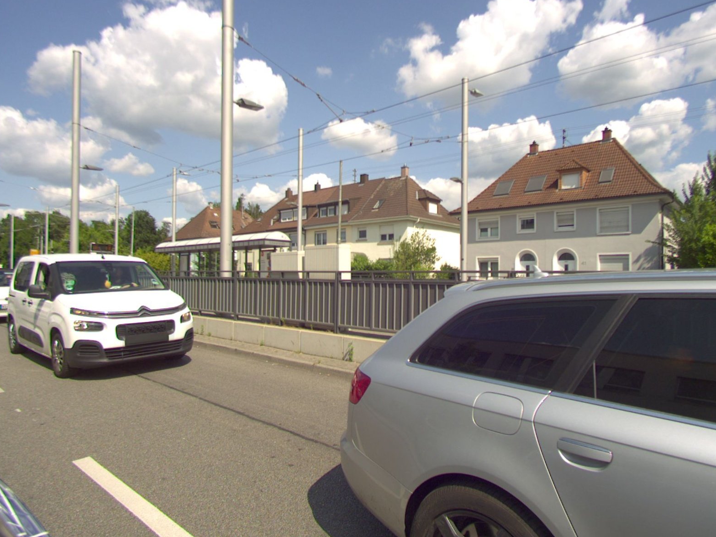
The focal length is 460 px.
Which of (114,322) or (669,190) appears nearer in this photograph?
(114,322)

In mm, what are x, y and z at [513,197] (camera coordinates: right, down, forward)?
(11319, -5055, 32958)

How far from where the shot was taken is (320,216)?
46.8 meters

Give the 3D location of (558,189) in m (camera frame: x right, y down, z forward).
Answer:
(13.68, -5.24, 30.97)

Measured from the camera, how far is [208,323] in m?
9.39

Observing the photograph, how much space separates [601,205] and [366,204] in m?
21.3

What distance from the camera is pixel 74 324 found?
6204mm

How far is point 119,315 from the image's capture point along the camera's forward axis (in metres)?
6.34

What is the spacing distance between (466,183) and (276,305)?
11.6 meters

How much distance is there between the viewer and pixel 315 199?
51.1 m

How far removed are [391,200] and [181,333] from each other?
36.3 m

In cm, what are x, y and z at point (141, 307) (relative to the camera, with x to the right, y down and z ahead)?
(-315, 55, 668)

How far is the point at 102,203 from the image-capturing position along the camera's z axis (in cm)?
3002

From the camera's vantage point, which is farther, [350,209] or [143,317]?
[350,209]

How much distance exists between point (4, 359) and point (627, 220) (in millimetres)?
30000

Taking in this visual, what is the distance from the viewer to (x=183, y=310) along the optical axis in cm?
719

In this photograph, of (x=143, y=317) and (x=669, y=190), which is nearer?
(x=143, y=317)

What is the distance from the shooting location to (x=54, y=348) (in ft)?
21.2

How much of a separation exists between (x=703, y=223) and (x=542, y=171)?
540 inches

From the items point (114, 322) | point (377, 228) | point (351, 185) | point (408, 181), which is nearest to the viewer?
point (114, 322)

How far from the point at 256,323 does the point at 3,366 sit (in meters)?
3.89

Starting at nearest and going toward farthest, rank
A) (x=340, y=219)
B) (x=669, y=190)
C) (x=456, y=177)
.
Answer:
(x=456, y=177)
(x=669, y=190)
(x=340, y=219)

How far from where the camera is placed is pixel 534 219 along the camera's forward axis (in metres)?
31.0
